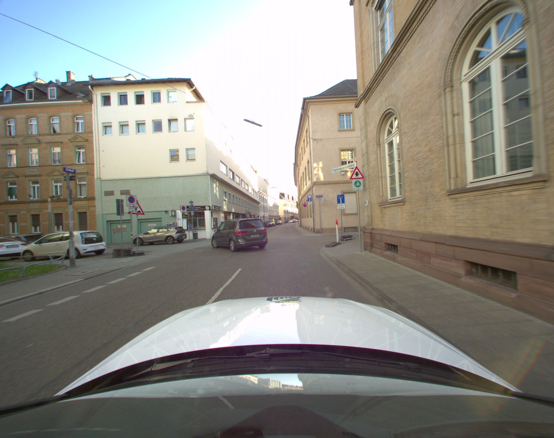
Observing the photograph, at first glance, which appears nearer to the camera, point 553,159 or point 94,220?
point 553,159

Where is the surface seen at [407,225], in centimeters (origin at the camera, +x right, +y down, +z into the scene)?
(341, 22, 559)

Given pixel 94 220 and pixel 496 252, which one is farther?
pixel 94 220

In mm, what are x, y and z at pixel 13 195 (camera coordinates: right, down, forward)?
(-27147, -2221, 21022)

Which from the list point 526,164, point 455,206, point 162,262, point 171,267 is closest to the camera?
point 526,164

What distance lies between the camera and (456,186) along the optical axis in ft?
13.3

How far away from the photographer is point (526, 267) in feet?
9.08

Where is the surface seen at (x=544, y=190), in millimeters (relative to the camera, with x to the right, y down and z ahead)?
(3305, -337, 2597)

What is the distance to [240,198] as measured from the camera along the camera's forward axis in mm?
33524

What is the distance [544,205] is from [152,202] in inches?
947

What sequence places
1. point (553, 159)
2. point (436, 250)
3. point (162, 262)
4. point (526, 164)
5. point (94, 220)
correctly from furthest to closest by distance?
1. point (94, 220)
2. point (162, 262)
3. point (436, 250)
4. point (526, 164)
5. point (553, 159)

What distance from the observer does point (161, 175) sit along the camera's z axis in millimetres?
20573

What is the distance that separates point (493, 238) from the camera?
3.26m

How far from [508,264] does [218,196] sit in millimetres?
22351

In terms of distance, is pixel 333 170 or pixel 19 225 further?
pixel 19 225

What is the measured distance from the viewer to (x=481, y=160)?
399 cm

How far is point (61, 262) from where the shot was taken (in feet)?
31.8

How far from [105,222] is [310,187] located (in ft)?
69.2

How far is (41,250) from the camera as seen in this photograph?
437 inches

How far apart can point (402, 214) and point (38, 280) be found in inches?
431

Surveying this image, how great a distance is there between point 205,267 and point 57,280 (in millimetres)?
4309

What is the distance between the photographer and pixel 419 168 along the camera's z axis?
4970 millimetres

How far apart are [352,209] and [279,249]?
1287 centimetres
